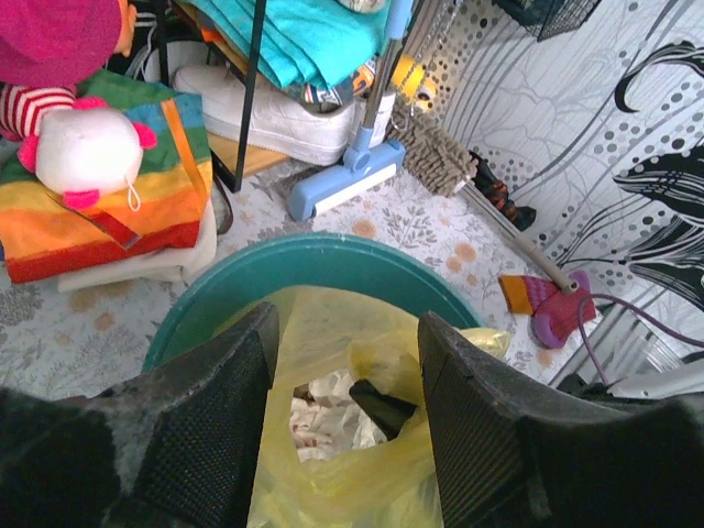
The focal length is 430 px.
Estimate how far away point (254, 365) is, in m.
0.112
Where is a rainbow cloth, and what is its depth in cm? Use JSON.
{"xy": [50, 239], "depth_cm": 48.3}
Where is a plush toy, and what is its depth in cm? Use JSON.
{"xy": [84, 154], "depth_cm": 49.7}
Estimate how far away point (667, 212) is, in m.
0.675
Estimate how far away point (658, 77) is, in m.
0.608
